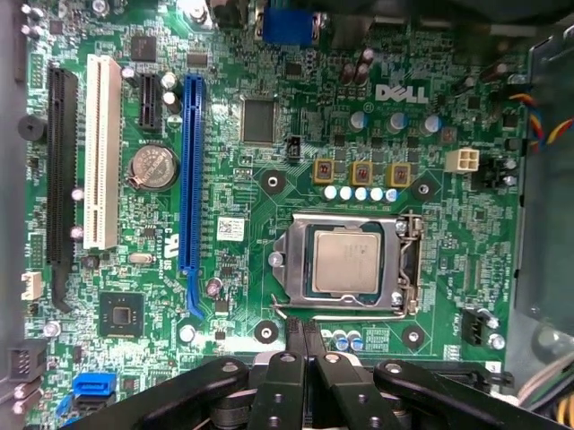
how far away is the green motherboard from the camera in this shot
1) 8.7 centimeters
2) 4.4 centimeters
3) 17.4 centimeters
3

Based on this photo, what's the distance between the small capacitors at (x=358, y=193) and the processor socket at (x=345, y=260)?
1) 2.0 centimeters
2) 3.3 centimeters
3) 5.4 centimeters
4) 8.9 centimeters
2

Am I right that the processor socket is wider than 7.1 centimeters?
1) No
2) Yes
1

